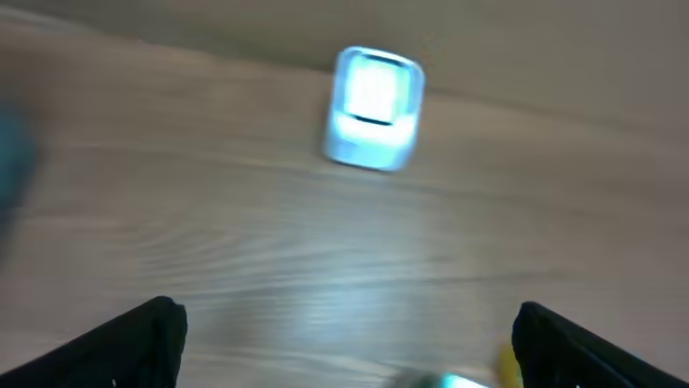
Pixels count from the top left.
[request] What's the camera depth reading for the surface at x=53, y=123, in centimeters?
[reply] 41.3
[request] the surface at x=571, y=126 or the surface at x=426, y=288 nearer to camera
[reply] surface at x=426, y=288
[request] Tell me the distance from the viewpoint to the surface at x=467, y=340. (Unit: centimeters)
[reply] 39.8
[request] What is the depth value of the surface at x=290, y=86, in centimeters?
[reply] 49.1
